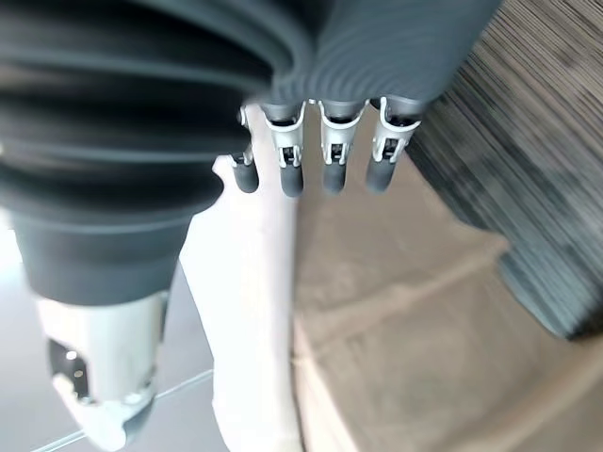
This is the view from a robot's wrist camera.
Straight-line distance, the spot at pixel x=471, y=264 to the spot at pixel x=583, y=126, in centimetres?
36.6 cm
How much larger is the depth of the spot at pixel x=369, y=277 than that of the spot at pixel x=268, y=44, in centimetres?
33.0 cm
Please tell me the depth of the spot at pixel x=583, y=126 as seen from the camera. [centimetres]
51.7 cm
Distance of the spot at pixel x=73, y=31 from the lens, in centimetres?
4.3 cm
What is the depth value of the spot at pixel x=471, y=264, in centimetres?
41.6 cm
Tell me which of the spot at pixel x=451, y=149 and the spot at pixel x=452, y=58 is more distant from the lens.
The spot at pixel x=451, y=149
